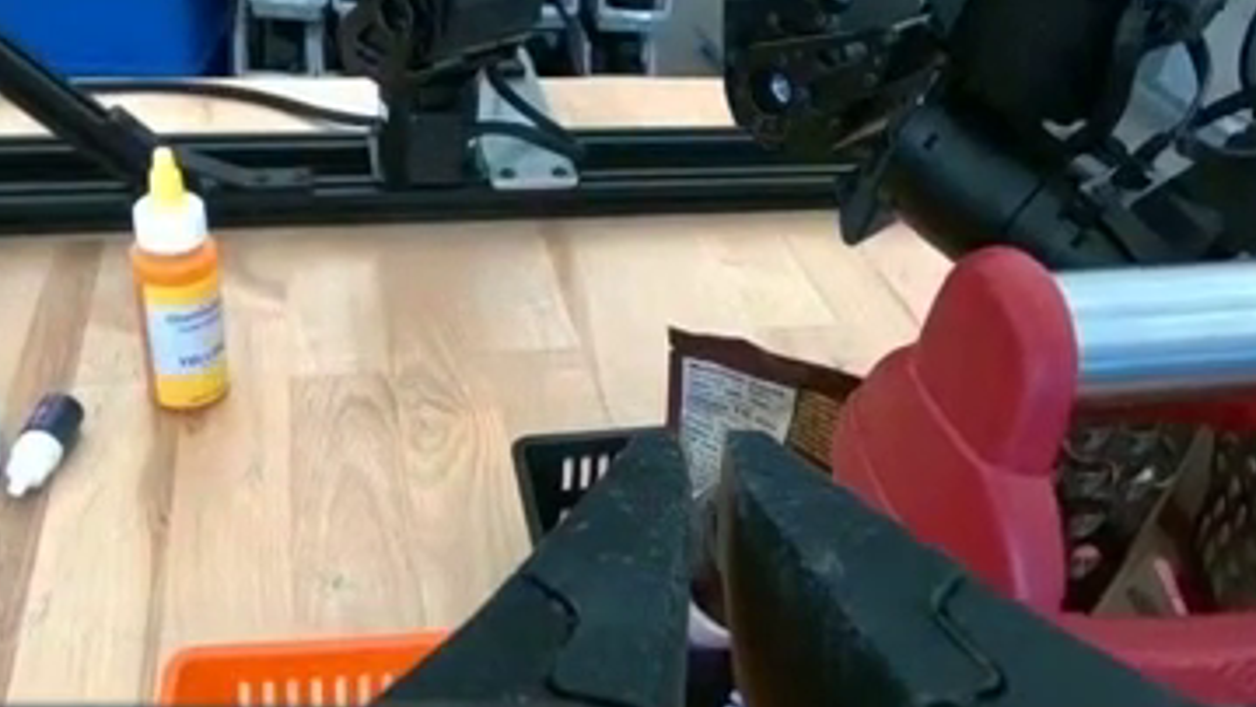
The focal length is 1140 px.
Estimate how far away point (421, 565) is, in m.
0.438
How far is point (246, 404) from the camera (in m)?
0.501
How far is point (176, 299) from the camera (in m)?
0.457
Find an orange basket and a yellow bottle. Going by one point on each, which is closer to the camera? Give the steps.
Orange basket: pixel (320, 673), depth ≈ 34.8 cm
Yellow bottle: pixel (173, 257), depth ≈ 44.9 cm
Compare the depths: 34.8 < 44.9
Closer to the camera: orange basket
